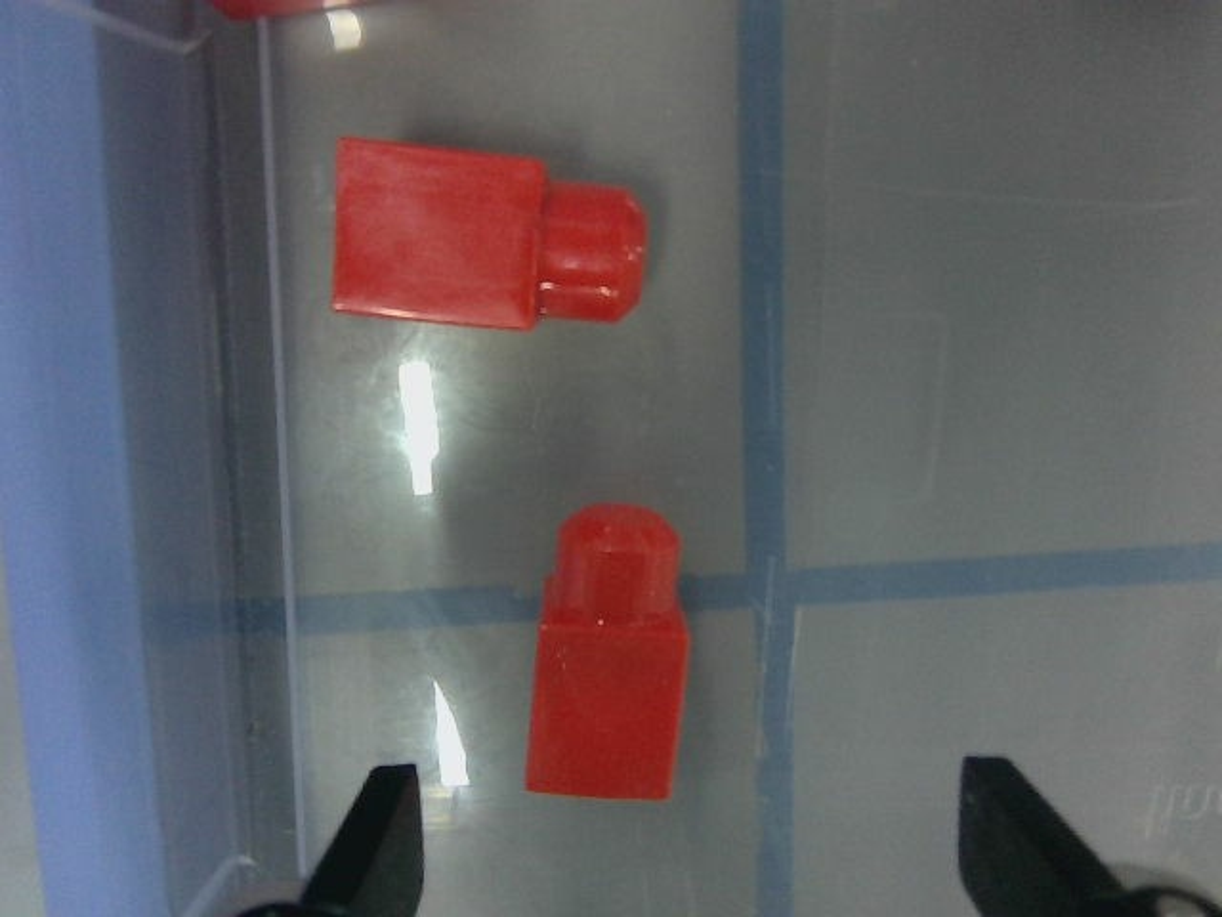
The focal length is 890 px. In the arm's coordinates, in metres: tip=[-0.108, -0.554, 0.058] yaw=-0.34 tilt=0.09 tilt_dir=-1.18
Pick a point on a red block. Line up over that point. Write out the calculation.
Red block: pixel (613, 631)
Spot straight below the gripper: (670, 720)
Gap right in the picture ~ -0.011 m
Gap up in the picture ~ 0.019 m
Picture right, in the arm's axes = (cos(yaw), sin(yaw)) = (cos(-0.34), sin(-0.34)) = (0.943, -0.333)
Picture up, in the arm's axes = (-sin(yaw), cos(yaw)) = (0.333, 0.943)
Move = gap right * picture right + gap up * picture up = -0.011 * (0.943, -0.333) + 0.019 * (0.333, 0.943) = (-0.004, 0.022) m
Goal = tip + move = (-0.108, -0.554) + (-0.004, 0.022) = (-0.112, -0.532) m
Length of the move = sqrt((-0.004)**2 + 0.022**2) = 0.022 m
Lined up to begin with (within 0.02 m)? 0.022 >= 0.02, so no
